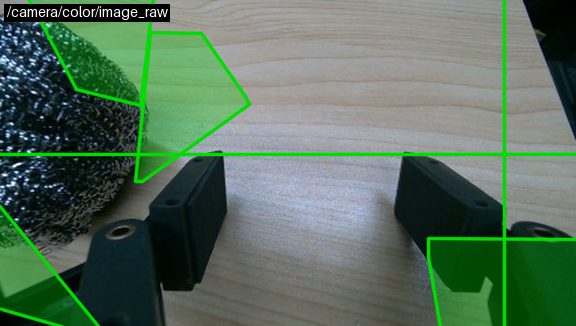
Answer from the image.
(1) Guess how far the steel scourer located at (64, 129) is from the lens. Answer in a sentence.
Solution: The depth of the steel scourer located at (64, 129) is 7.3 cm.
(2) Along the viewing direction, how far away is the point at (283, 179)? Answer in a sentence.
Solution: Relative to the camera, the point at (283, 179) sits at a depth of 11.3 cm.
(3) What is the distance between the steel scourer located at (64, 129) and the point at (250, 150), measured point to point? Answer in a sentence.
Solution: distance from the steel scourer located at (64, 129) to the point at (250, 150) is roughly 6.2 cm
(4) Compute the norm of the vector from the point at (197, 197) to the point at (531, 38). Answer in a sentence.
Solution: Taking depth into account, the point at (197, 197) and the point at (531, 38) are 18.7 cm apart.
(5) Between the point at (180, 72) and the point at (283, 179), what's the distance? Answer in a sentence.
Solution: The estimated distance from the point at (283, 179) to the point at (180, 72) is 7.5 cm.
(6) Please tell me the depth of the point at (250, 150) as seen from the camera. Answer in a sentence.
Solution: In camera coordinates, the point at (250, 150) has a depth of 12.0 cm.
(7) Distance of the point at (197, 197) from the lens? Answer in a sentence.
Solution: The distance from the camera to the point at (197, 197) is 6.9 cm.
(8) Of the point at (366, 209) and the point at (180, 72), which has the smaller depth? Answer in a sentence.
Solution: Looking at the point at (366, 209) and the point at (180, 72), what sits nearer the lens is the point at (366, 209).
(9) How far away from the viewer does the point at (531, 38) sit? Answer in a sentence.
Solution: The point at (531, 38) lies at roughly 15.4 cm from the camera.
